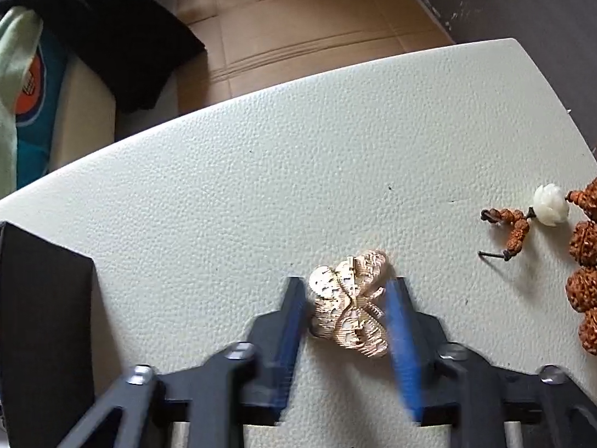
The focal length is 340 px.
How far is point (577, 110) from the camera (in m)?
0.471
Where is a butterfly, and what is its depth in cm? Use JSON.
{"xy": [346, 317], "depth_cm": 11.4}
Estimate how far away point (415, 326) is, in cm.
9.0
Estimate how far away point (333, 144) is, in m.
0.147
